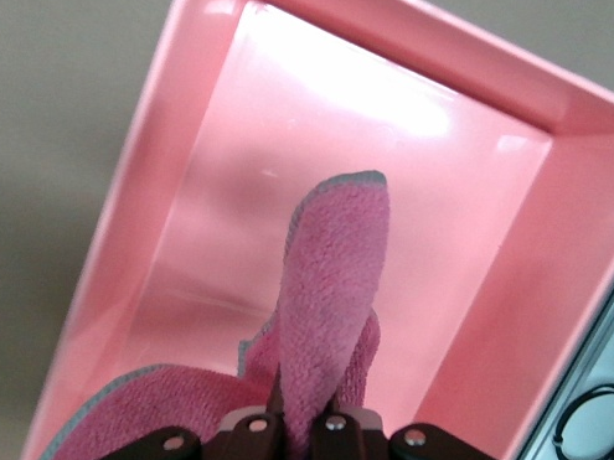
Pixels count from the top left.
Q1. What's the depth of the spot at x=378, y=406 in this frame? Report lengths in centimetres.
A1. 37.5

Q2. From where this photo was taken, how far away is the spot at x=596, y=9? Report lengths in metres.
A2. 0.297

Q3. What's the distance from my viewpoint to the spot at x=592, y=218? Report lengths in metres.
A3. 0.263

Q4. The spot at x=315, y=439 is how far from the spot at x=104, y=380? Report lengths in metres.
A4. 0.282

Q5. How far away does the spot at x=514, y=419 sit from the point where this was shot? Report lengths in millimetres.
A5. 272

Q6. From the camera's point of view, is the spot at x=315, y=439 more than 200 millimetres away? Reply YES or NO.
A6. NO.

